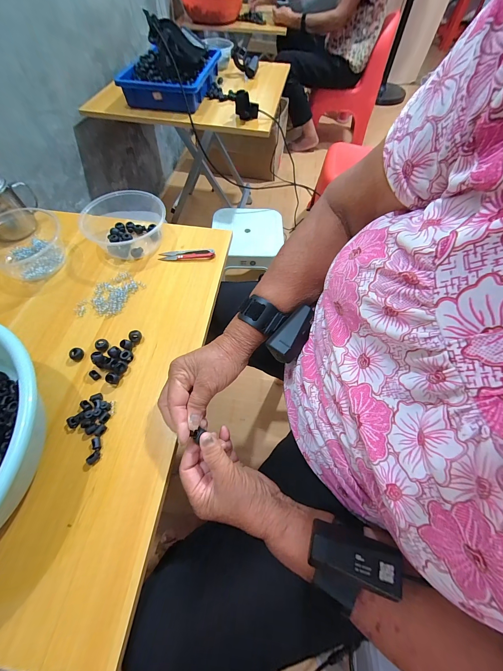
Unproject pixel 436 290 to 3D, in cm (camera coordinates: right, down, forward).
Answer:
(10.9, -2.7, 14.8)

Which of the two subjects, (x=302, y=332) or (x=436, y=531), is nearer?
(x=436, y=531)

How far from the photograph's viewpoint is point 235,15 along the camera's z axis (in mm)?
1269

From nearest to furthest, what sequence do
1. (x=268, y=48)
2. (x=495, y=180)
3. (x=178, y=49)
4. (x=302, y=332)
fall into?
(x=495, y=180)
(x=302, y=332)
(x=178, y=49)
(x=268, y=48)

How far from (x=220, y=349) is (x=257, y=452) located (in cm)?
58.1

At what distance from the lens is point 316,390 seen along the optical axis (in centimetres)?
26.5

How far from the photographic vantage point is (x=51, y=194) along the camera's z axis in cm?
73.6

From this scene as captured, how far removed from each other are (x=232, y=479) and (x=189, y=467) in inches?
2.26

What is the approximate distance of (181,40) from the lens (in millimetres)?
782

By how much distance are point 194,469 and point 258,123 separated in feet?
3.070

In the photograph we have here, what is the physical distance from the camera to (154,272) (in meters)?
0.451

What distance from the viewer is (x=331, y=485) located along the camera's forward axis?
0.278 metres

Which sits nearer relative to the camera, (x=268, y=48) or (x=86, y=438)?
(x=86, y=438)

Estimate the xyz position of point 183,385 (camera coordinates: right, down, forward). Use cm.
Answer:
(-7.8, 5.7, 29.0)

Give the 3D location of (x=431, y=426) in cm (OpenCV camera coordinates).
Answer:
(11.1, 5.6, 15.5)

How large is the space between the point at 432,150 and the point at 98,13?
1.289 metres

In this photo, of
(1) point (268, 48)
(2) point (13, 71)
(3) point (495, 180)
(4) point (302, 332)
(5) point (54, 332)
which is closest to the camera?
(3) point (495, 180)

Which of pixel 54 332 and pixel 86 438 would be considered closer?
pixel 86 438

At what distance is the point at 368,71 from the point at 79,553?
2171mm

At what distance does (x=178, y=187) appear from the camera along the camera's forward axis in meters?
1.451

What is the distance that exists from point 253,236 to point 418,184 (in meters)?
0.712

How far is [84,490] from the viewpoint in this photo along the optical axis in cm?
28.8

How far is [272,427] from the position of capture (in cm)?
79.8
